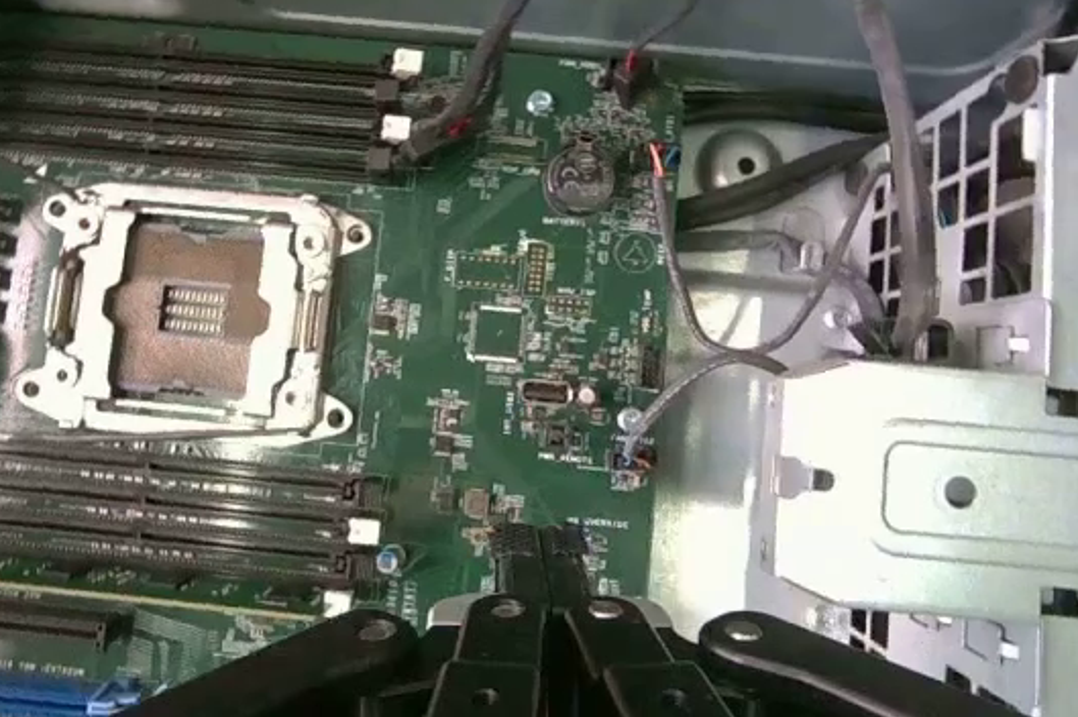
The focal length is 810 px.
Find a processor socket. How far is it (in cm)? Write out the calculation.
Location: (188, 312)
Endpoints: (51, 299), (327, 323)
Size in the image = sqrt((327 - 51)^2 + (323 - 299)^2) = 277 px
True size ≈ 8.4 cm
Depth = focal length * true size / size in the image = 810 * 8.4 / 277 = 24.6 cm
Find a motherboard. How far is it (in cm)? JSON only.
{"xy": [210, 379], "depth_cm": 24.1}
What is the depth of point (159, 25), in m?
0.255
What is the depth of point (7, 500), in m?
0.240
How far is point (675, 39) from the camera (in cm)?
24.2
